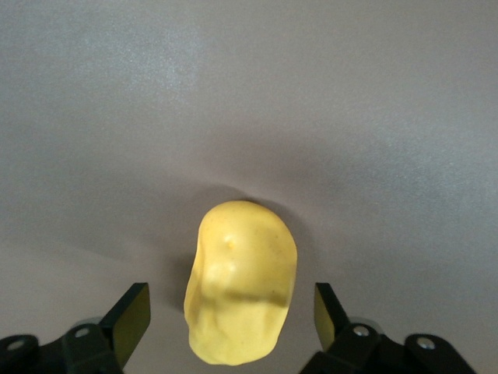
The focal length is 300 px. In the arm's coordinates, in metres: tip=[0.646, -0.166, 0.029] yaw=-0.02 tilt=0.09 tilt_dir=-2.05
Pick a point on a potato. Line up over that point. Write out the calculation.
Potato: at (240, 293)
Spot straight below the gripper: (232, 304)
Offset right in the picture: about 0.008 m
Offset up in the picture: about 0.018 m
Picture right, in the arm's axes = (cos(yaw), sin(yaw)) = (cos(-0.02), sin(-0.02)) = (1.000, -0.020)
Picture up, in the arm's axes = (-sin(yaw), cos(yaw)) = (0.020, 1.000)
Move = offset right * picture right + offset up * picture up = 0.008 * (1.000, -0.020) + 0.018 * (0.020, 1.000) = (0.008, 0.018) m
Target = tip + move = (0.646, -0.166) + (0.008, 0.018) = (0.654, -0.148) m
Length of the move = sqrt(0.008^2 + 0.018^2) = 0.01970 m
Lined up before moving (within 0.02 m)? 0.01970 < 0.02, so yes
